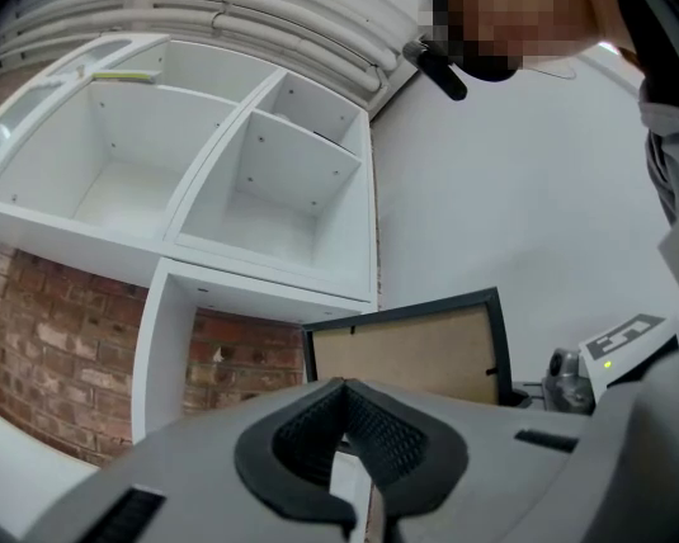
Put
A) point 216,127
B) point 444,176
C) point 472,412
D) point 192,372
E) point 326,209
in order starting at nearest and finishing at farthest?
point 472,412 < point 216,127 < point 192,372 < point 326,209 < point 444,176

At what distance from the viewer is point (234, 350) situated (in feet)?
1.385

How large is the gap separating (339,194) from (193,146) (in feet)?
1.222

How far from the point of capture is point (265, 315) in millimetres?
365

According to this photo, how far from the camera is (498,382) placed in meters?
0.109

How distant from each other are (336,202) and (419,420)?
18.86 inches

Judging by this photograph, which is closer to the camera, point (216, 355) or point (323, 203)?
point (216, 355)

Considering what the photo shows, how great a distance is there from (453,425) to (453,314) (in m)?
0.099

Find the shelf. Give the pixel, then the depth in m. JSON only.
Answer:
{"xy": [255, 183], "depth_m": 0.466}

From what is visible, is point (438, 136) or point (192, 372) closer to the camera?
point (192, 372)

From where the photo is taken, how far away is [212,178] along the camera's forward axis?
0.791 feet

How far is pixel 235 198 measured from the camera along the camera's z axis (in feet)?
1.552

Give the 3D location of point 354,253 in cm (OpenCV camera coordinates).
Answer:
(2.8, -3.4, 34.7)

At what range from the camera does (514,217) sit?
39.0 centimetres

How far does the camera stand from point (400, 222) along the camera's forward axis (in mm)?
772

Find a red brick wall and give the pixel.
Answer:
(53, 346)

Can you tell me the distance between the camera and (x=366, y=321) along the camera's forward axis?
17.9 centimetres

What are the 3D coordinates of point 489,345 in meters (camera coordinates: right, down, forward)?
(0.113, 0.054, 0.115)

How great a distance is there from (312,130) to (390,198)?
1.496 ft
